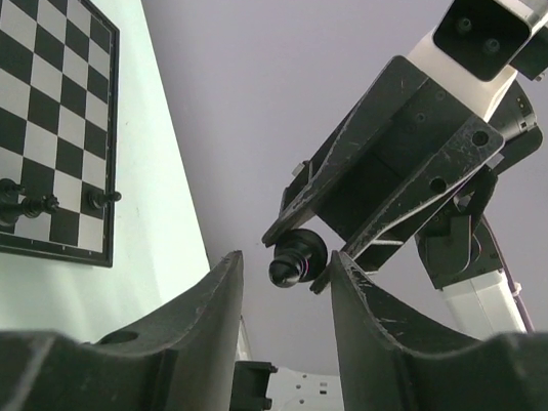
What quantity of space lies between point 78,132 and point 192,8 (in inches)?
15.26

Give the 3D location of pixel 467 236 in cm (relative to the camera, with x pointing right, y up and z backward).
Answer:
(14.3, -2.3, -29.0)

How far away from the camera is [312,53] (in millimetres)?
678

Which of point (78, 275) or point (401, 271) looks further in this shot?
point (401, 271)

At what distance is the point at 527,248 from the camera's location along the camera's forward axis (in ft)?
2.095

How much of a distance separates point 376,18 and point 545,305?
55.5 centimetres

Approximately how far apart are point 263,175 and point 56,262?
1.355 feet

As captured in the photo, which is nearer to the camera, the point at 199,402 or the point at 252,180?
the point at 199,402

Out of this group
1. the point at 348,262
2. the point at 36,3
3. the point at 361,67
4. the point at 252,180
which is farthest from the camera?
the point at 252,180

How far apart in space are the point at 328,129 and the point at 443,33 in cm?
49.0

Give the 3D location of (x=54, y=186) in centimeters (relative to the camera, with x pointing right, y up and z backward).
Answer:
(-21.0, 1.9, -38.9)

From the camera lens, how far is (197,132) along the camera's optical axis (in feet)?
2.473

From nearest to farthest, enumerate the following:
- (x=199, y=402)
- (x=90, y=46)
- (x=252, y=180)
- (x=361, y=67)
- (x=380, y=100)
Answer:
(x=199, y=402) < (x=380, y=100) < (x=90, y=46) < (x=361, y=67) < (x=252, y=180)

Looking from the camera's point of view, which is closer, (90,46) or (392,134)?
(392,134)

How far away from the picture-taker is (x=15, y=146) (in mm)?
353

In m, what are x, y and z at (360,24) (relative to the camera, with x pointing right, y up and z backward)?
(0.142, 0.300, -0.651)

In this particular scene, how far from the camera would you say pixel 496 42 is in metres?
0.197

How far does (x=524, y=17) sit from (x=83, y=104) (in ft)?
1.385

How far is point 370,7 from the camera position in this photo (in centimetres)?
64.1

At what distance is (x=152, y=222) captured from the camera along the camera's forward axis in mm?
576

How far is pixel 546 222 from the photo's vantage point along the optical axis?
0.623m

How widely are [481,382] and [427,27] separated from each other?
27.72 inches

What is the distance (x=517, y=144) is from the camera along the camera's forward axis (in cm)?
27.5
